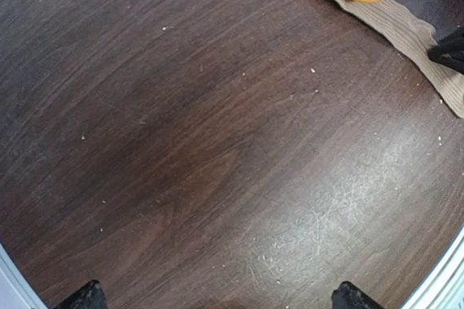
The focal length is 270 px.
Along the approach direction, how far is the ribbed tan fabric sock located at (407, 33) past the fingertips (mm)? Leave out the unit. 247
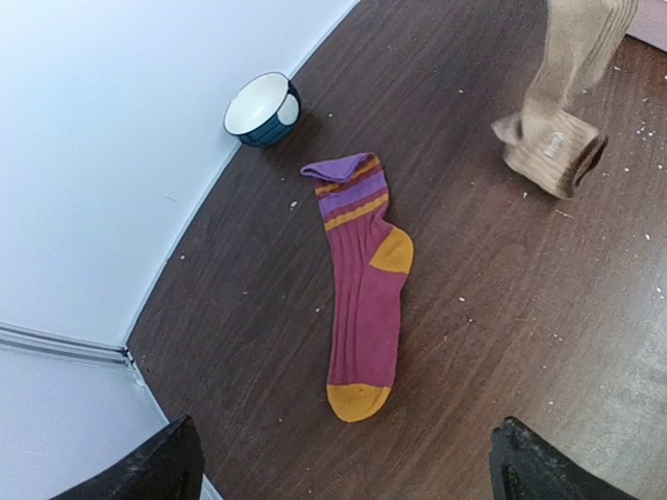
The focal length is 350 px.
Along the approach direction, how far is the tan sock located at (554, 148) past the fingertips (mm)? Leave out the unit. 247
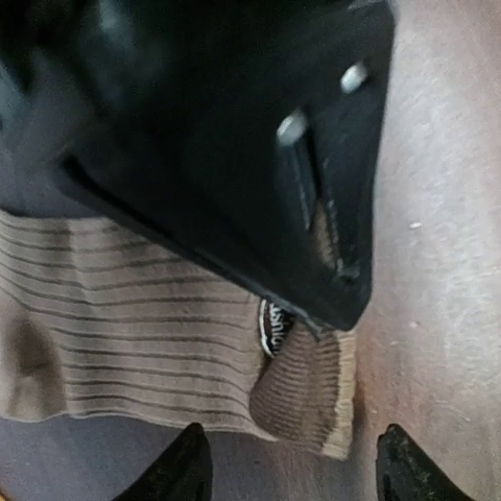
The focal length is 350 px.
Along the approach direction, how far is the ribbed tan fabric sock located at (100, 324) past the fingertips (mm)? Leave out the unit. 37
